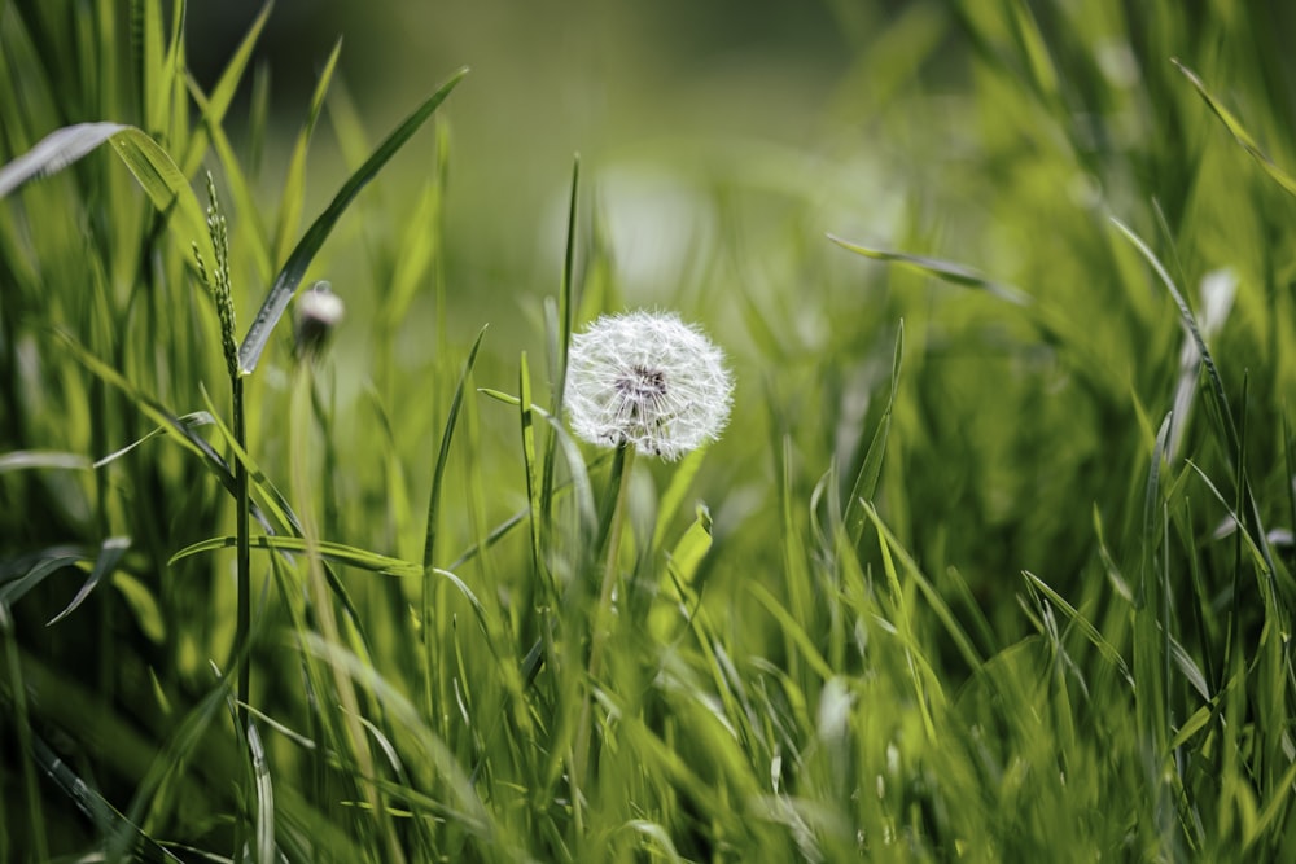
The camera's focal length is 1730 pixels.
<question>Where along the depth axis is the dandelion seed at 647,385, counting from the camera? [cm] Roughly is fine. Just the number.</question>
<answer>44</answer>
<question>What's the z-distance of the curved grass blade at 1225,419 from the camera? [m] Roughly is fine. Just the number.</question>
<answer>0.45</answer>
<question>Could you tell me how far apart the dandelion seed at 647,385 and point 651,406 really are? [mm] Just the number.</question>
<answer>5</answer>
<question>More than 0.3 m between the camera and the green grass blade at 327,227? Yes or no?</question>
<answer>Yes.</answer>
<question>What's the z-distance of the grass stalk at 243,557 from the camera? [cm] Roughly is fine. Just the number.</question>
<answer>41</answer>
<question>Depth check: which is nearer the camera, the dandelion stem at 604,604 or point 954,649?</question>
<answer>dandelion stem at 604,604</answer>
